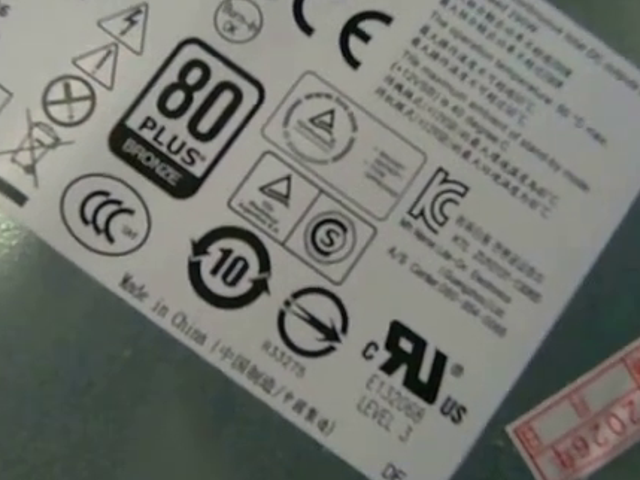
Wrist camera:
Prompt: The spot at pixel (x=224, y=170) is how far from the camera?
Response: About 0.050 m

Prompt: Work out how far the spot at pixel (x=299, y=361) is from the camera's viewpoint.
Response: About 0.050 m

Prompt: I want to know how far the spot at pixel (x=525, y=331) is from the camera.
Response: About 0.053 m

